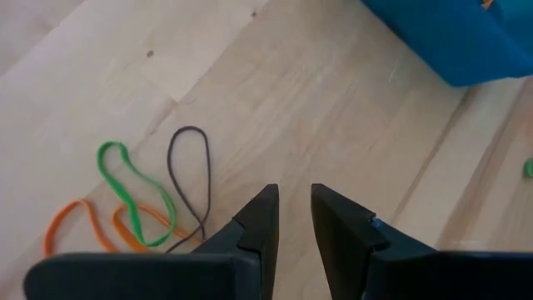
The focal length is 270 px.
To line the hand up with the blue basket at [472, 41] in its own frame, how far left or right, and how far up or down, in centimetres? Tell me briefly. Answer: Go 13.9 centimetres to the right and 6.5 centimetres up.
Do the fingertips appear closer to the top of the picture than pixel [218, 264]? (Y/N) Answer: Y.
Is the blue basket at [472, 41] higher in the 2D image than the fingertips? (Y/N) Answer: Y.
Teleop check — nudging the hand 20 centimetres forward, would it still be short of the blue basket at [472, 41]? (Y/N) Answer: N
